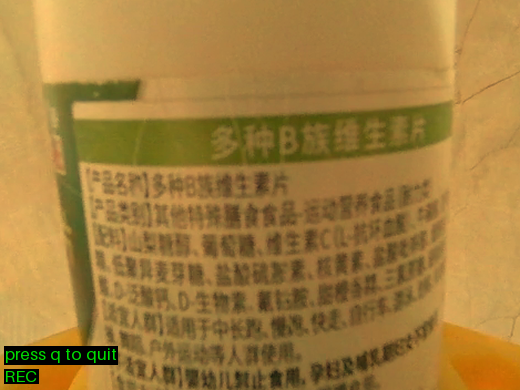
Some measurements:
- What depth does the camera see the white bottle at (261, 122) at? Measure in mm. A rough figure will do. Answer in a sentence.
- The photo places the white bottle at (261, 122) at a depth of 43 mm.
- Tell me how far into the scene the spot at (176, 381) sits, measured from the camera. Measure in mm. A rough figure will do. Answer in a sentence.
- The spot at (176, 381) appears at a camera distance of 49 mm.
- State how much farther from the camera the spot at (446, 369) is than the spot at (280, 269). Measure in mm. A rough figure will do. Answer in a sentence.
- Relative to the camera, the spot at (446, 369) is deeper than the spot at (280, 269) by 21 mm.
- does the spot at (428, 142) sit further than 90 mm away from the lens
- No.
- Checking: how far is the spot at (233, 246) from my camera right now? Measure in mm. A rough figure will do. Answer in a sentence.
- The spot at (233, 246) appears at a camera distance of 45 mm.
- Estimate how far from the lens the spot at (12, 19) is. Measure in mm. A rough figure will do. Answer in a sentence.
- The camera sees the spot at (12, 19) at a depth of 174 mm.
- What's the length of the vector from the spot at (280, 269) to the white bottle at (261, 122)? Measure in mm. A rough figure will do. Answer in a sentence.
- As the crow flies, the spot at (280, 269) to the white bottle at (261, 122) is 15 mm.
